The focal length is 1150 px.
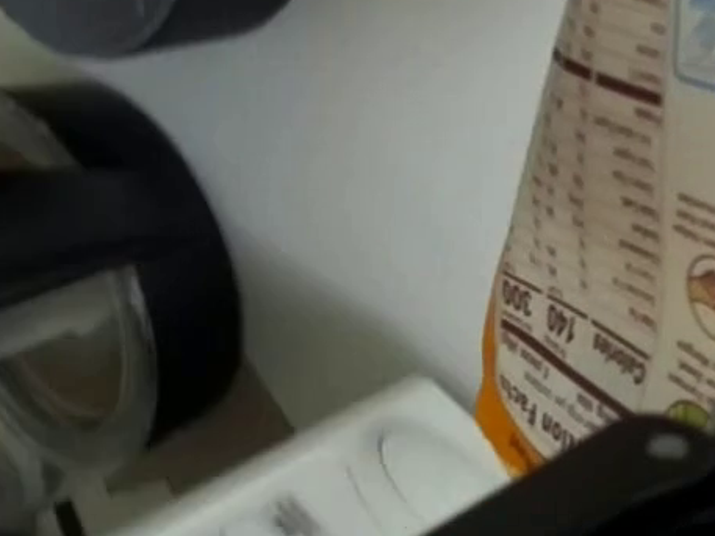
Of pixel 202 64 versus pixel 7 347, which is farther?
pixel 7 347

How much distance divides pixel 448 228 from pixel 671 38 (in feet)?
0.677

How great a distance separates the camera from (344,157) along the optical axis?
39.9 cm

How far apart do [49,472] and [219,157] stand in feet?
0.801

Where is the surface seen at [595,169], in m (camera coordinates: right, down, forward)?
(0.039, -0.016, 0.188)

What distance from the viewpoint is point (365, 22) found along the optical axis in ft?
1.208

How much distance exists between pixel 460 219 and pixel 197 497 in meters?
0.115

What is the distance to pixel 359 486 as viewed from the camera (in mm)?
371

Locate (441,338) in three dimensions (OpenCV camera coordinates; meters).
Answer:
(0.029, 0.024, 0.394)

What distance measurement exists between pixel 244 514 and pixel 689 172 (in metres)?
0.221

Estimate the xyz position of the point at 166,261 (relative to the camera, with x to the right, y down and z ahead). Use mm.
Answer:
(-72, -3, 477)

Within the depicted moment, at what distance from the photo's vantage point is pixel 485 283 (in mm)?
368

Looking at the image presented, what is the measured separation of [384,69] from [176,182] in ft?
0.450

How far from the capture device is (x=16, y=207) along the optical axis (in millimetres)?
448

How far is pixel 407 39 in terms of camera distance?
357 millimetres

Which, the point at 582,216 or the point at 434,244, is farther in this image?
the point at 434,244

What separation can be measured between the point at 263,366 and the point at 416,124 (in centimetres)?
16.0

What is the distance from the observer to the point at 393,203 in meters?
0.389

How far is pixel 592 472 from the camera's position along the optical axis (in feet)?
0.373

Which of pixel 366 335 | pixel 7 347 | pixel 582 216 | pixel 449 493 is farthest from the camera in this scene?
pixel 7 347

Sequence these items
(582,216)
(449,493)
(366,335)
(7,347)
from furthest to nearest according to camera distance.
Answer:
(7,347), (366,335), (449,493), (582,216)

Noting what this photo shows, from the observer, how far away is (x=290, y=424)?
0.492 metres

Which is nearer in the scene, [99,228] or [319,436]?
[319,436]
